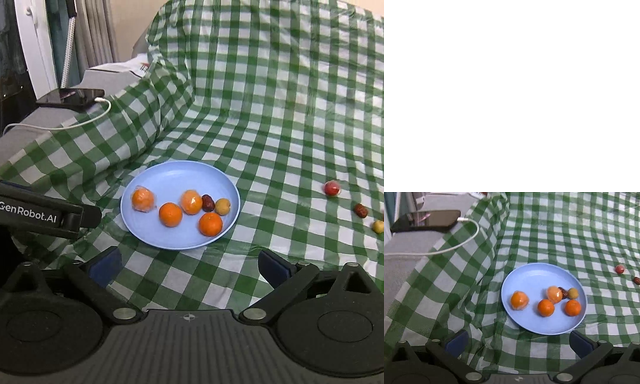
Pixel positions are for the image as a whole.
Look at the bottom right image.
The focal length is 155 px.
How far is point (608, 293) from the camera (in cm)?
38.5
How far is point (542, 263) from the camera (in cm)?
40.1
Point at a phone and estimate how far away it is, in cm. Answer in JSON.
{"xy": [427, 220], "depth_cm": 25.4}
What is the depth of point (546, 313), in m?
0.314
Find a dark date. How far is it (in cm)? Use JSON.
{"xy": [637, 280], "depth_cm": 41.4}
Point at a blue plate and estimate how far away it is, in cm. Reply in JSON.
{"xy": [535, 278], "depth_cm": 39.1}
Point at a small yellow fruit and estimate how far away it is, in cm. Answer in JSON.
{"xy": [573, 293], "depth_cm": 35.4}
